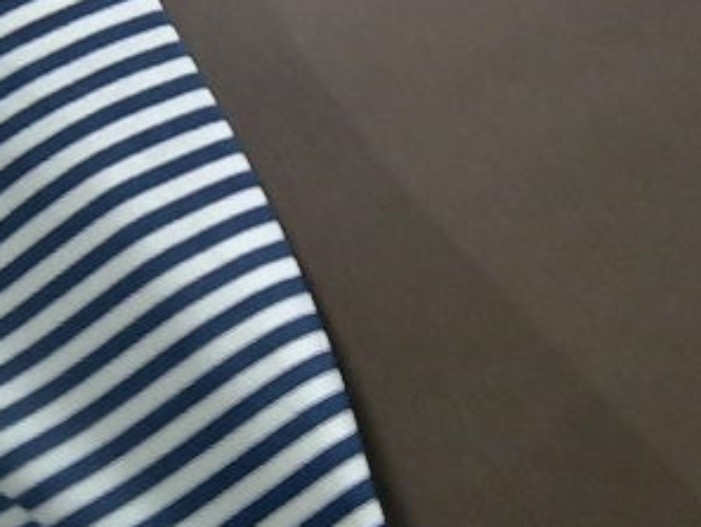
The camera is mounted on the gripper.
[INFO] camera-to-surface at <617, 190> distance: 0.182 m
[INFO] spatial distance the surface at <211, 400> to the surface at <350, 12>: 0.070 m
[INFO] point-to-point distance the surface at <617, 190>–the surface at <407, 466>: 0.058 m
